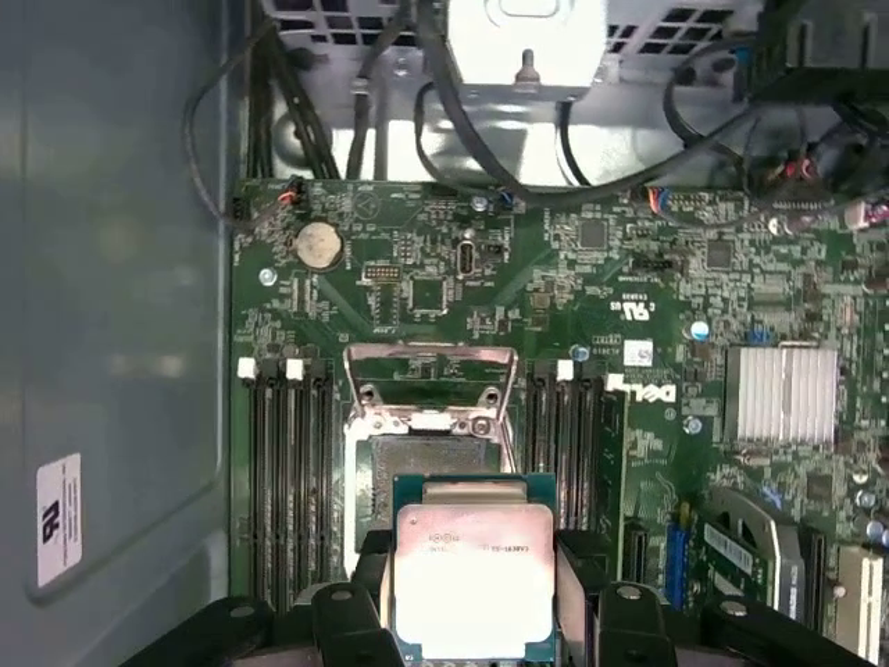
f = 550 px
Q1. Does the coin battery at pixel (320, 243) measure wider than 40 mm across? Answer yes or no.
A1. No.

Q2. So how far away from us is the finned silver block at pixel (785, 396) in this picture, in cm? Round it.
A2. It's roughly 24 cm from the lens.

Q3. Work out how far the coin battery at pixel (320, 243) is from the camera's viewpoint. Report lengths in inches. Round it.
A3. I'd estimate 10 in.

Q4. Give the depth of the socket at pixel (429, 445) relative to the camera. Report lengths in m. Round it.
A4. I'd estimate 0.25 m.

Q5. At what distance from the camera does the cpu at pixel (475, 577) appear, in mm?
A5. About 149 mm from the camera.

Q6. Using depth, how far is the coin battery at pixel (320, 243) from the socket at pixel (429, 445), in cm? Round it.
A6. It comes to 10 cm.

